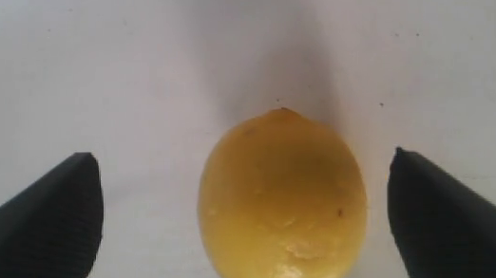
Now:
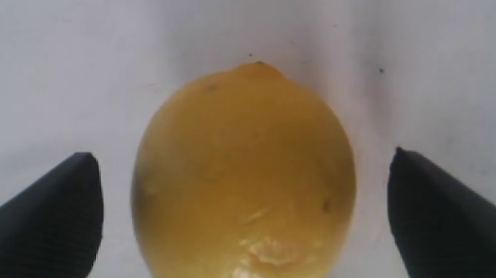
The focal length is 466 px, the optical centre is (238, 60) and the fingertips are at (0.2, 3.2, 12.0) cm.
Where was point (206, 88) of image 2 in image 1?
[245, 132]
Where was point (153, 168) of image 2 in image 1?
[212, 195]
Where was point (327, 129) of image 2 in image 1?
[338, 156]
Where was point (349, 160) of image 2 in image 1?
[357, 179]
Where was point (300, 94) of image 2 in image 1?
[313, 131]
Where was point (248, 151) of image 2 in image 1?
[276, 176]
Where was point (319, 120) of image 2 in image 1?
[332, 150]
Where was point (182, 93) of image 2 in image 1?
[228, 138]
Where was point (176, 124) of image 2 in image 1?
[224, 161]
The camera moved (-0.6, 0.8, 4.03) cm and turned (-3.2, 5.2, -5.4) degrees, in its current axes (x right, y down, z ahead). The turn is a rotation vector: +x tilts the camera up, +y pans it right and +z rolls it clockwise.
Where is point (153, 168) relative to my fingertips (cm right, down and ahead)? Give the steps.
In image 1: (212, 195)
Lens distortion: small
Without the rotation = (212, 195) rotated by (3.2, -5.2, 5.4) degrees = (159, 163)
Shift in x = 159 - 153 = 6 px, too small to triangulate
Depth: about 10.0 cm
Right of the camera = (x - centre x) * depth / focal length = (153 - 238) * 10.0 / 466 = -1.8 cm
Down from the camera = (y - centre y) * depth / focal length = (168 - 60) * 10.0 / 466 = 2.3 cm
Offset = (right, down, depth) - fingertips = (-1.8, 2.3, 10.0) - (0.2, 3.2, 12.0) = (-2.0, -0.9, -2.0) cm
Between the fingers? maybe
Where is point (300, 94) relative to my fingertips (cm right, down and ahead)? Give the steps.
In image 1: (313, 131)
Lens distortion: small
Without the rotation = (313, 131) rotated by (3.2, -5.2, 5.4) degrees = (264, 109)
Shift in x = 264 - 300 = -36 px
Pixels from centre = 264 - 238 = 26 px
Depth = (focal length * move right - pixels from centre * move ahead) / shift = (466 * (-0.6) - 26 * 4.03) / (-36) = (-279.6 - 104.78) / (-36) = -384.38 / (-36) = 10.7 cm
Right of the camera = (x - centre x) * depth / focal length = (300 - 238) * 10.7 / 466 = 1.4 cm
Down from the camera = (y - centre y) * depth / focal length = (94 - 60) * 10.7 / 466 = 0.8 cm
Offset = (right, down, depth) - fingertips = (1.4, 0.8, 10.7) - (0.2, 3.2, 12.0) = (1.2, -2.4, -1.3) cm
Between the fingers? no
